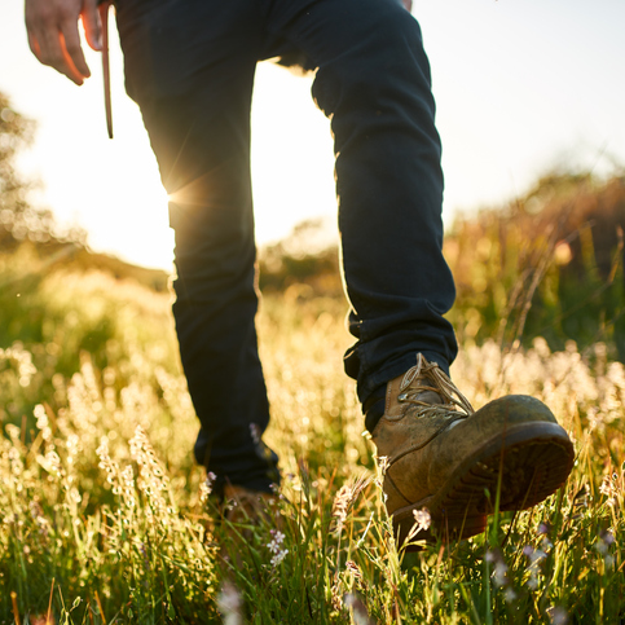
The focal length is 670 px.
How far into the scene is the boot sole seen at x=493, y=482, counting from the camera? 26.8 inches or so.
